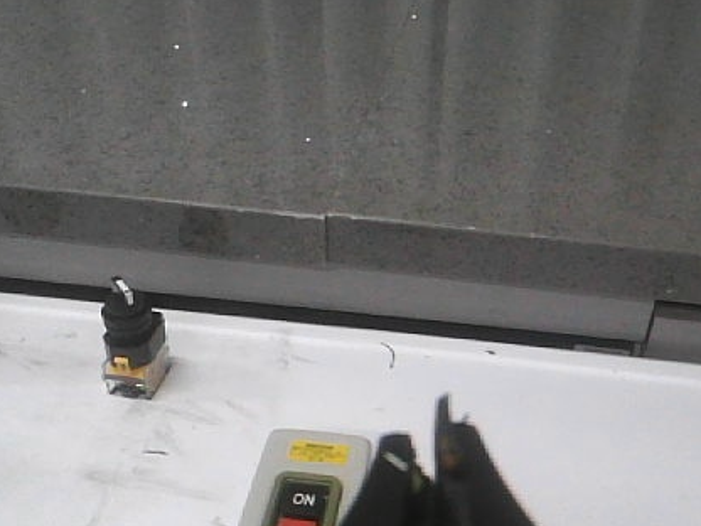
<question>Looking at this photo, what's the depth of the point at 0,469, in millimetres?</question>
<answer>481 mm</answer>
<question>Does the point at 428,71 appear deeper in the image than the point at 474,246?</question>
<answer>Yes</answer>
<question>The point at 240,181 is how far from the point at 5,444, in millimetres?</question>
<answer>214 mm</answer>
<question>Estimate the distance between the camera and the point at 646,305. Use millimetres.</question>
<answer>549 mm</answer>
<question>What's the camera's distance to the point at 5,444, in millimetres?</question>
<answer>497 mm</answer>
